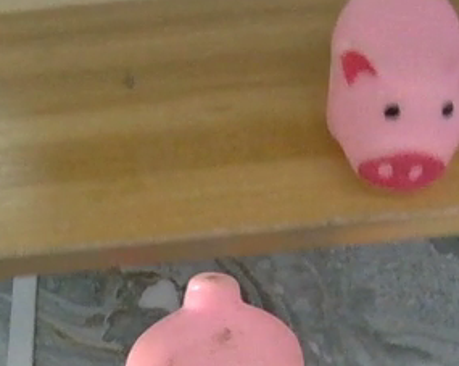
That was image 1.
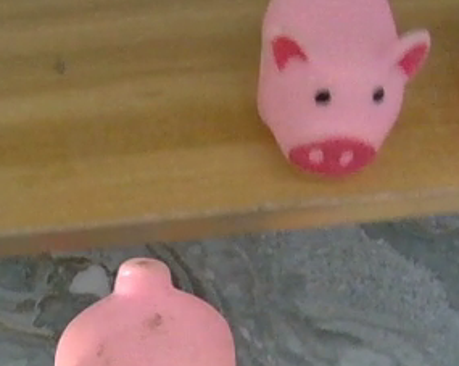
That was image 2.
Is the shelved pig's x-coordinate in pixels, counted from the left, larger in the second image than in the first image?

no

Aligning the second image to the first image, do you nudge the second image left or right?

right

